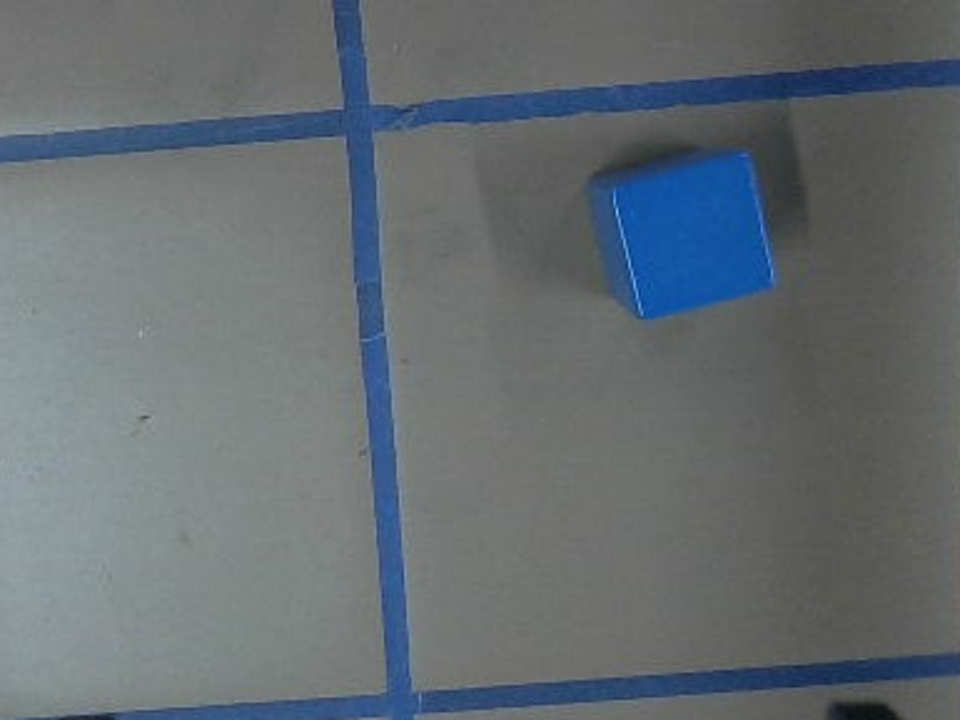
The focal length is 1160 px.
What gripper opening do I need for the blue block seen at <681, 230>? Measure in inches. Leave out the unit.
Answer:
2.2
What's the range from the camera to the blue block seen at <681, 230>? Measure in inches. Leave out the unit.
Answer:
15.6
